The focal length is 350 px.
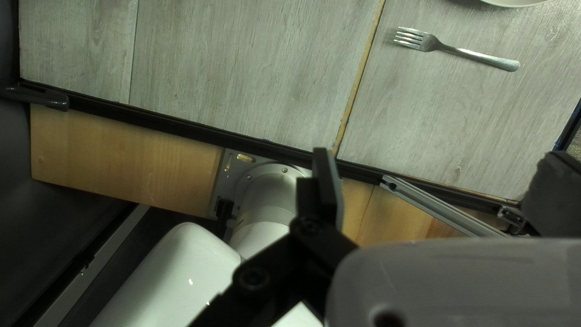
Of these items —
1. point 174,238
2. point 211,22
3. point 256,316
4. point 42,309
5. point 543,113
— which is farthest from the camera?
point 42,309

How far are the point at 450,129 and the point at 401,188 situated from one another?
0.11m

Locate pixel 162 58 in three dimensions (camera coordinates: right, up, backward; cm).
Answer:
(-17.8, 14.6, -48.3)

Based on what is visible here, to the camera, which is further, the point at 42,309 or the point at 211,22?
the point at 42,309

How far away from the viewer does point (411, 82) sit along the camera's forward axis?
0.49 metres

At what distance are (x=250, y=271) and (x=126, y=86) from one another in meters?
0.48

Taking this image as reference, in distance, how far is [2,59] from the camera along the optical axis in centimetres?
47.5

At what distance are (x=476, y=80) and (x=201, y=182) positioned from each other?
1.401ft

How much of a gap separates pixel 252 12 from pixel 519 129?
16.18 inches

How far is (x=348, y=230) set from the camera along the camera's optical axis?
1.874 ft

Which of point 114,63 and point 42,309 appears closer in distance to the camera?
point 114,63

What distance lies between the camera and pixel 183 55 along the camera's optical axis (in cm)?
48.1

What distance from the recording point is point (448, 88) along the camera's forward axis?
0.49m

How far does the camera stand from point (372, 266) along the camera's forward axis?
0.08 m

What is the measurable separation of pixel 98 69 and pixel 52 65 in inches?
2.62

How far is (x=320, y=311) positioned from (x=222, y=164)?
0.44 metres

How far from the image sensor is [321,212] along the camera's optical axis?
4.35 inches

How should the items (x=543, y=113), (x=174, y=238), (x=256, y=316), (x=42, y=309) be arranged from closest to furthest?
(x=256, y=316) → (x=174, y=238) → (x=543, y=113) → (x=42, y=309)

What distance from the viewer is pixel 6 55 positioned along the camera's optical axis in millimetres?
480

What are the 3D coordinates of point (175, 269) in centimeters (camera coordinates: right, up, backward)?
(-8.5, -7.8, -25.7)

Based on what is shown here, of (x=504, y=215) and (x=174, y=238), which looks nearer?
(x=174, y=238)

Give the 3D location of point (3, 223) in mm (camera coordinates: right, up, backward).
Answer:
(-411, -86, -496)

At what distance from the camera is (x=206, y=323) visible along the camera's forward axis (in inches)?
3.40
